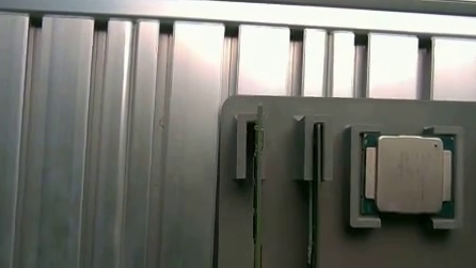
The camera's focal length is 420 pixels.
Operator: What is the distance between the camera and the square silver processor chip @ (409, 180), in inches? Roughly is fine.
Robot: Somewhere near 9 in.
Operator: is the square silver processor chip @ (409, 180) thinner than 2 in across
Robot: Yep
